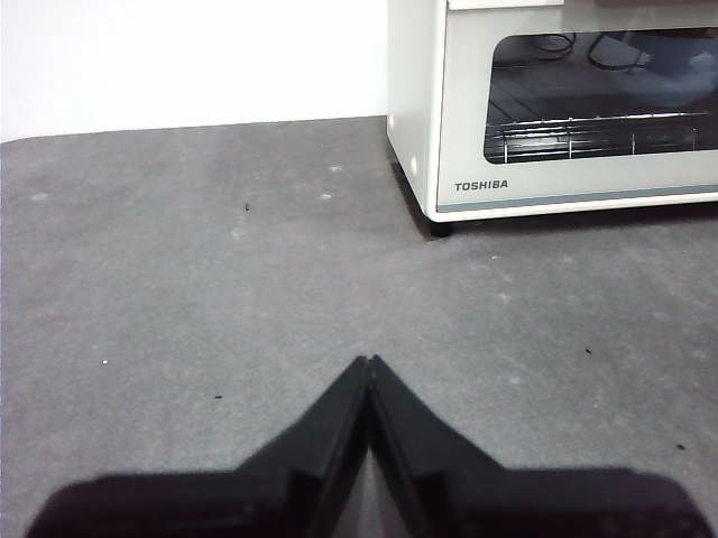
Q: Sideways, where's the Toshiba toaster oven at (x=471, y=147) compared to the fingertips? Answer in millimetres.
A: right by 76
Q: Along the direction of approach, how far does the Toshiba toaster oven at (x=471, y=147) lie ahead of the tips? Answer in millimetres. Just the number.
A: 279
Q: in the cam frame, jaws up or down toward the Toshiba toaster oven at (x=471, y=147)
A: up
